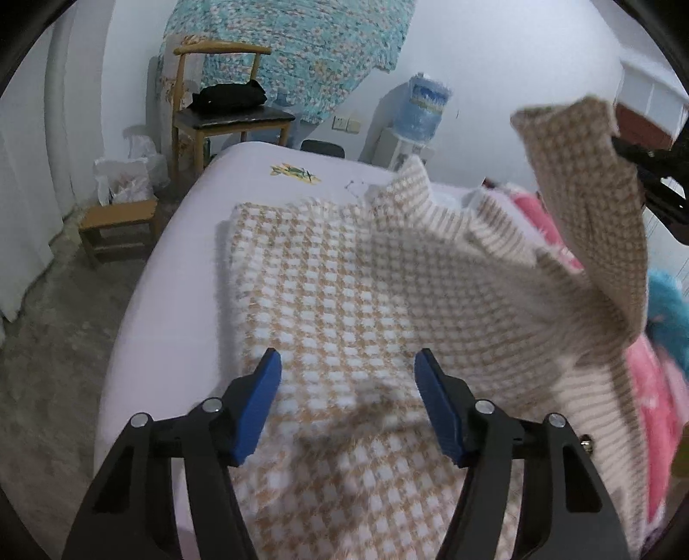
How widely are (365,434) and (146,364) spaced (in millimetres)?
122

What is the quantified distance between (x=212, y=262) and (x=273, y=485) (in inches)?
5.95

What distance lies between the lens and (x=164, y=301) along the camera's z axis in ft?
0.463

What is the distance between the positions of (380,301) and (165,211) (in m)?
1.093

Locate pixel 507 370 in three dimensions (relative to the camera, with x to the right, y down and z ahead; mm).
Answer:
(121, 60, 163)

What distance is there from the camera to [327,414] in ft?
0.367

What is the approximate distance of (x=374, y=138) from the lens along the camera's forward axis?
1.436 meters

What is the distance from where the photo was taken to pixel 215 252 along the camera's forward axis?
0.604ft

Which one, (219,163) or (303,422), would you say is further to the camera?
(219,163)

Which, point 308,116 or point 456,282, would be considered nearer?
point 456,282

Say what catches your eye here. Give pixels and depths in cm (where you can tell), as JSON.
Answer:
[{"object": "pale pink bed", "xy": [180, 267], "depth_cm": 16.5}, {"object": "beige-and-white checked coat", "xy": [327, 302], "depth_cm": 17.1}, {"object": "wooden chair", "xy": [224, 121], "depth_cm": 64.6}, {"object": "water dispenser", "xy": [420, 112]}, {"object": "low stool", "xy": [116, 223]}]

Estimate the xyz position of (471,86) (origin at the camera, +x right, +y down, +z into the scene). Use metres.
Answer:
(0.797, -1.270, 1.149)

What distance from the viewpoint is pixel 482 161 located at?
1520 mm

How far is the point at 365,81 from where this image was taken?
1152 millimetres

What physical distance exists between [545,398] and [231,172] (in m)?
0.386

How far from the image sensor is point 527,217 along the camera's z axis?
0.462 meters

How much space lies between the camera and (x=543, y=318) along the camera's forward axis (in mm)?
206

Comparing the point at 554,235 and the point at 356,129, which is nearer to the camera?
the point at 554,235
